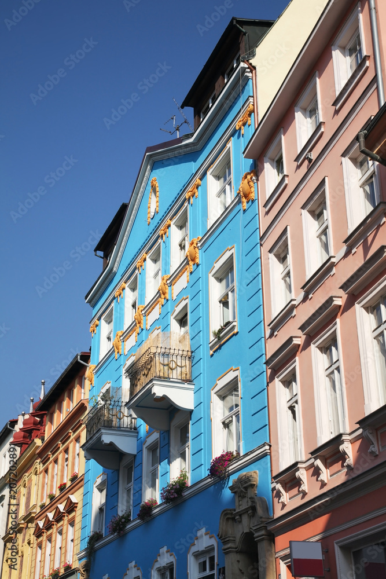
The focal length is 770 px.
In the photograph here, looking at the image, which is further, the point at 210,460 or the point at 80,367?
the point at 80,367

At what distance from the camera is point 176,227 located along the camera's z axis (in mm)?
25984

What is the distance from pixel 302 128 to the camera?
699 inches

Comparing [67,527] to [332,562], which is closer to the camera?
[332,562]

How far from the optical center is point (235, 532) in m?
16.9

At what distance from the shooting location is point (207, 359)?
21.0m

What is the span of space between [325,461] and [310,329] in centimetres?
269

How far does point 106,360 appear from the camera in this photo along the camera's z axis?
31.6 metres

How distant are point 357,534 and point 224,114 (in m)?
14.0

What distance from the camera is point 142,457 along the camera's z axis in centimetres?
2462

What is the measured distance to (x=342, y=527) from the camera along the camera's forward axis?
12734 millimetres

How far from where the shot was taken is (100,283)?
33.7 meters

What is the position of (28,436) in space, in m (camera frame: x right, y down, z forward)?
(-10.11, 9.03, 47.09)

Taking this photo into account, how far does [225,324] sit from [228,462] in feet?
12.5

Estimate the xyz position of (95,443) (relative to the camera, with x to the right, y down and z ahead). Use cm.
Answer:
(-331, 520, 2598)

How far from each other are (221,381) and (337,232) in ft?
20.5

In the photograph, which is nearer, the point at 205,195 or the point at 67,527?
the point at 205,195

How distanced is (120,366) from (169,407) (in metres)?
6.77

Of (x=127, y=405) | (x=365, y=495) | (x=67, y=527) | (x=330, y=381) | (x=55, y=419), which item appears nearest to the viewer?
(x=365, y=495)

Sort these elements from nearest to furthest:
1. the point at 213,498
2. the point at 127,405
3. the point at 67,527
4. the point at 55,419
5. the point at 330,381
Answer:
the point at 330,381, the point at 213,498, the point at 127,405, the point at 67,527, the point at 55,419

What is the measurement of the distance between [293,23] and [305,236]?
345 inches

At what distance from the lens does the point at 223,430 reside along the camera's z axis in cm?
1952

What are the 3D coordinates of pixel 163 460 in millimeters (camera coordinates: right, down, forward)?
(-867, 5007, 22562)
